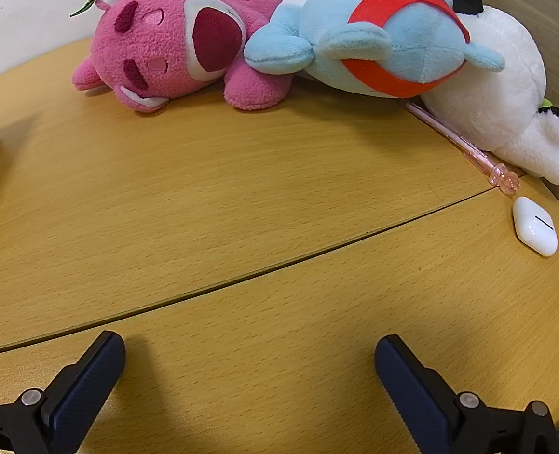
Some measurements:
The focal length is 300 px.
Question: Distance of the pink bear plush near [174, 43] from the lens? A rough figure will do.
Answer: 182 millimetres

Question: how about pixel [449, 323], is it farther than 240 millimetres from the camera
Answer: Nope

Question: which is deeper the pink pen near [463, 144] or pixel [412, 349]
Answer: The pink pen near [463, 144]

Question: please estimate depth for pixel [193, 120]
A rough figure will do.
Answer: 220 millimetres

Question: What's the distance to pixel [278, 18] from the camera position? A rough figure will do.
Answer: 199 millimetres

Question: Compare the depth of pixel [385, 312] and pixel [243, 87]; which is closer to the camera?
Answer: Pixel [385, 312]

